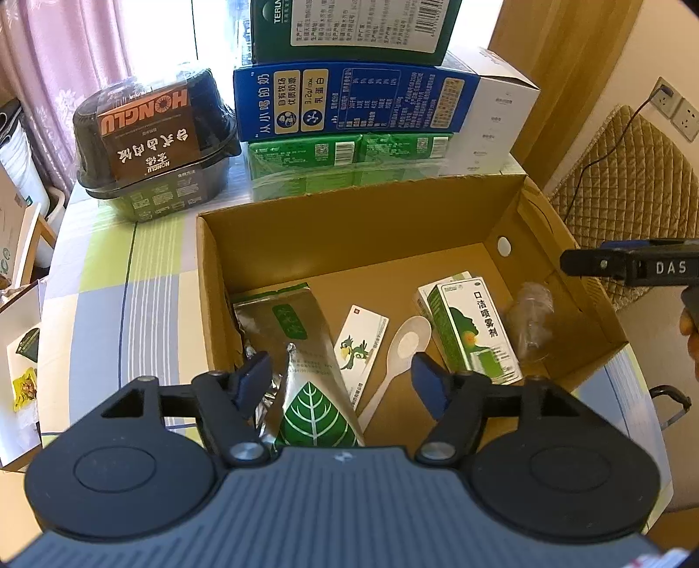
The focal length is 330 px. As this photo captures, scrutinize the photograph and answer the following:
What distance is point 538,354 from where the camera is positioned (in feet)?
0.97

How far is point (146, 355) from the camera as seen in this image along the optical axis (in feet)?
0.95

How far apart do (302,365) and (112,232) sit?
12.97 inches

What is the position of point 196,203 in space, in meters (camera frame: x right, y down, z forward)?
(-0.192, -0.098, 0.389)

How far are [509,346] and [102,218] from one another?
53.2cm

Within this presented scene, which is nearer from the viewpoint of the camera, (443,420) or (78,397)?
(443,420)

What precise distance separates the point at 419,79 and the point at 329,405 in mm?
336

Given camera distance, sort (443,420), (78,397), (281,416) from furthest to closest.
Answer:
(78,397) > (281,416) > (443,420)

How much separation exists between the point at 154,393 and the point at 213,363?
9.9cm

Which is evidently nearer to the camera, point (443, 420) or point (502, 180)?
point (443, 420)

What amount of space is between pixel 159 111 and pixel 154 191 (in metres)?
0.10

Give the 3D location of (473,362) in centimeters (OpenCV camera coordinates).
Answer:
(11.5, 7.5, 26.7)

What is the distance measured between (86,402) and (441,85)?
52.8 centimetres

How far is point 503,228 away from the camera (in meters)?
0.37

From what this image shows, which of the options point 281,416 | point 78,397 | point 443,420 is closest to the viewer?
point 443,420

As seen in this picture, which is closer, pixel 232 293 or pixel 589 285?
pixel 589 285

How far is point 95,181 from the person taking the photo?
268mm

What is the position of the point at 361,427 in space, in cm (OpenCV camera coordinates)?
(1.7, 13.7, 27.9)

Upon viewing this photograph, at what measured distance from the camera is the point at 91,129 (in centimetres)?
22.9

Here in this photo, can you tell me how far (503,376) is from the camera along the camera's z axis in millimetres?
262

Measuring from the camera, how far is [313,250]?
0.31 meters

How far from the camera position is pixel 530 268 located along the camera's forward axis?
335mm

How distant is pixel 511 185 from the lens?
31.2 centimetres
